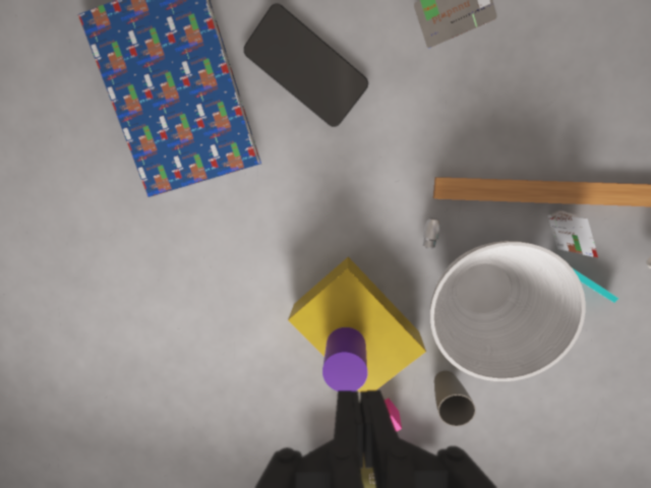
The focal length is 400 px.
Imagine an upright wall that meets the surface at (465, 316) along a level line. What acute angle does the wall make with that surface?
41°
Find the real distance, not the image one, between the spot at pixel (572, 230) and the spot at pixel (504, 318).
143 millimetres
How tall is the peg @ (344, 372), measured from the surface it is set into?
66 millimetres
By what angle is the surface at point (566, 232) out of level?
75°
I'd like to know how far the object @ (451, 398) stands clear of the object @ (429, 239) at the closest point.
187 millimetres
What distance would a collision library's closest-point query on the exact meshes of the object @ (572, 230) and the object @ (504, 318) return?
43 millimetres
